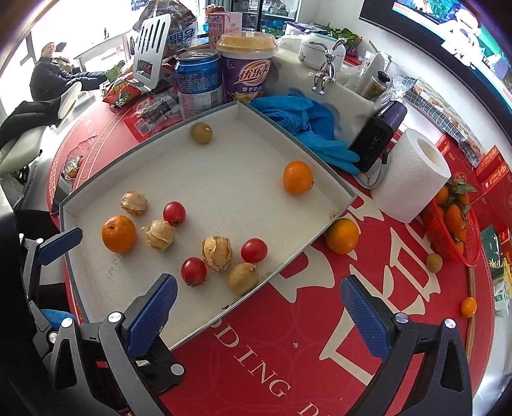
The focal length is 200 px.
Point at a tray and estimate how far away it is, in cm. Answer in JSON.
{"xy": [228, 181], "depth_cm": 22.0}
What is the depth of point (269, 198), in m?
0.215
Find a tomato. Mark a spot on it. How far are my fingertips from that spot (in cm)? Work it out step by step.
Where the fingertips would meet: pixel (259, 272), depth ≈ 12.9 cm
Tomato: pixel (255, 250), depth ≈ 16.8 cm
Forward = object depth − fingertip depth = 16.8 − 12.9 = 3.9 cm
Right of the fingertips ≈ -0.4 cm
Down from the fingertips ≈ -0.9 cm
Distance = √(forward² + right² + down²) = √(3.9² + (-0.4)² + (-0.9)²) = 4.0 cm
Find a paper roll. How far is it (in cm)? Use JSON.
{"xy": [418, 169], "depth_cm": 15.3}
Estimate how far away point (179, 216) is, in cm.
17.7
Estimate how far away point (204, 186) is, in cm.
21.4
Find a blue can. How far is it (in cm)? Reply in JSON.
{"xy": [198, 68], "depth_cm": 18.1}
